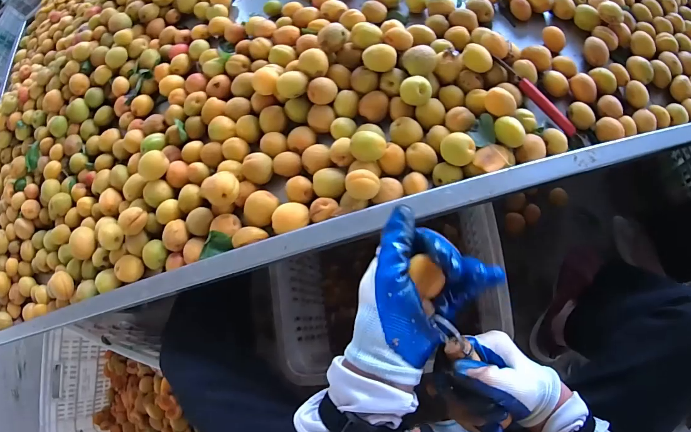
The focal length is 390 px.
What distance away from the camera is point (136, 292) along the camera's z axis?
44.9 centimetres

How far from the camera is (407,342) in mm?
299

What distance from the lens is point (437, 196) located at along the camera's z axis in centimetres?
40.3

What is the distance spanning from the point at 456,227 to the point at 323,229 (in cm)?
46.2

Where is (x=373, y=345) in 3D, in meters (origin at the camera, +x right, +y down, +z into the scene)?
(0.023, 0.103, 0.297)

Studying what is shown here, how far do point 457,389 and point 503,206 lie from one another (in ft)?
1.816

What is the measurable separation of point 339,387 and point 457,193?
23.2cm

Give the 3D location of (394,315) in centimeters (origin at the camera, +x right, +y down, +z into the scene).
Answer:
(3.9, 7.8, 29.8)

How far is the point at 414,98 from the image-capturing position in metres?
0.442

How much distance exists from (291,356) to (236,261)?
23.3 centimetres

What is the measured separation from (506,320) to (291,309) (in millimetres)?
352

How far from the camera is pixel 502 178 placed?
0.396 m

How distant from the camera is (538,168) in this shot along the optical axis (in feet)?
1.296

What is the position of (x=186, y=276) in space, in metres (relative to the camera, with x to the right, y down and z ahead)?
(-0.192, 0.071, 0.437)

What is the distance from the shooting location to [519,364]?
1.001 feet

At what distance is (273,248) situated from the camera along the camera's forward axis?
0.427m

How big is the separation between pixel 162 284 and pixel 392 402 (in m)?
0.321

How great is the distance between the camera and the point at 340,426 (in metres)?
0.291
